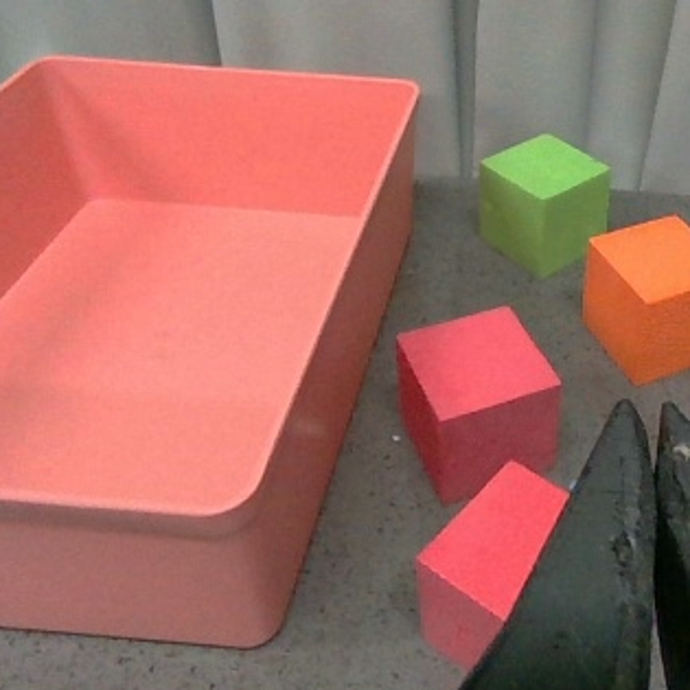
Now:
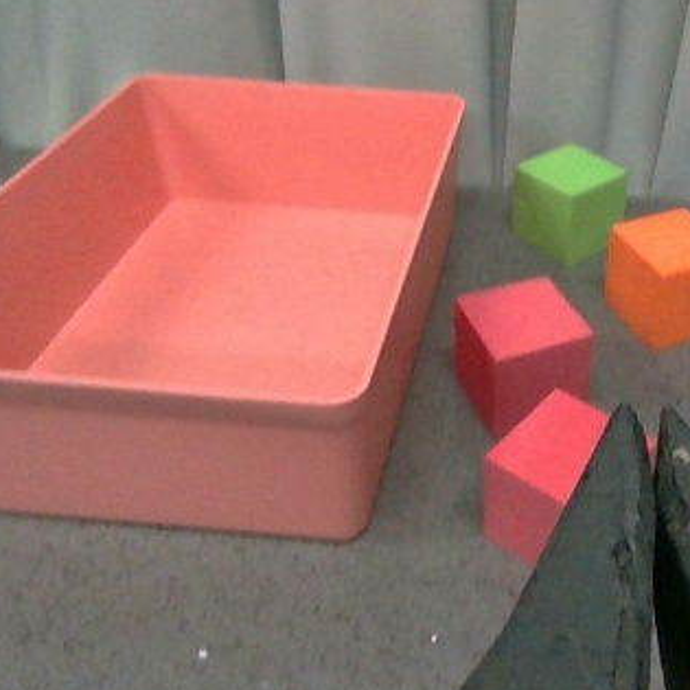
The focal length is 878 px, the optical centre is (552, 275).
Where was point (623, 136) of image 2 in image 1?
[607, 121]
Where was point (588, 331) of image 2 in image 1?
[553, 379]
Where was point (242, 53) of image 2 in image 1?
[167, 20]
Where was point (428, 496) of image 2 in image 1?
[359, 583]
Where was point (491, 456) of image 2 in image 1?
[426, 556]
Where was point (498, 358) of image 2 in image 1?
[443, 416]
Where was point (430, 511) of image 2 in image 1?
[360, 604]
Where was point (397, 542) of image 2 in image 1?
[317, 647]
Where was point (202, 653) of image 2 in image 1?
out of view
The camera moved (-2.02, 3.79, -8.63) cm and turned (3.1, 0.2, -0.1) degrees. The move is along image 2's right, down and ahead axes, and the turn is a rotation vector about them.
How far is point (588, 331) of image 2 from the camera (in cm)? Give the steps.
In image 1: (553, 379)
Lens distortion: small
With the camera's turn undone = (553, 379) rotated by (-3.1, -0.2, 0.1) degrees = (550, 428)
Disparity in y = 428 - 331 = 97 px
Pixels from centre = 428 - 275 = 153 px
Depth = (focal length * move down - pixels from centre * move ahead) / disparity = (878 * 3.79 - 153 * (-8.63)) / 97 = (3327.62 - (-1320.39)) / 97 = 4648.01 / 97 = 47.9 cm
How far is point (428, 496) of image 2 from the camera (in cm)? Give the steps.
In image 1: (359, 583)
Lens distortion: small
With the camera's turn undone = (359, 583) rotated by (-3.1, -0.2, 0.1) degrees = (351, 637)
Disparity in y = 637 - 496 = 141 px
Pixels from centre = 637 - 275 = 362 px
Depth = (focal length * move down - pixels from centre * move ahead) / disparity = (878 * 3.79 - 362 * (-8.63)) / 141 = (3327.62 - (-3124.06)) / 141 = 6451.68 / 141 = 45.8 cm
